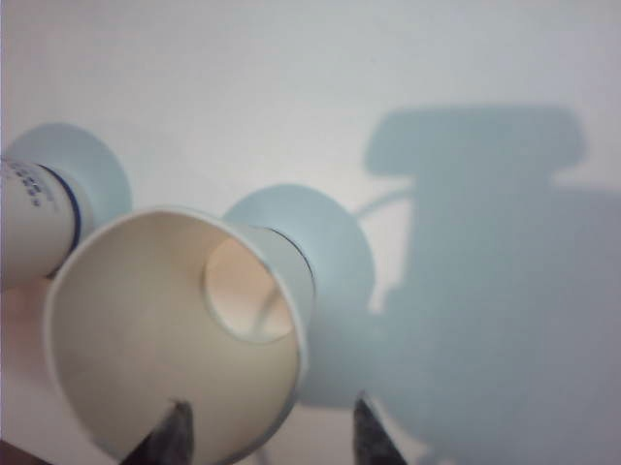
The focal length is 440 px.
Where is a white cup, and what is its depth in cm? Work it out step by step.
Position in the image: (46, 207)
Edges: (45, 167), (47, 275)
Apparent span = sqrt((47 - 45)**2 + (275 - 167)**2) = 108 px
Actual span ~ 4.9 cm
Distance = focal length * actual span / apparent span = 440 * 4.9 / 108 = 20.0 cm
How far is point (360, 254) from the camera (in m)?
0.198
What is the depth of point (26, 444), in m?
0.232
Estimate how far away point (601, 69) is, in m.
0.179
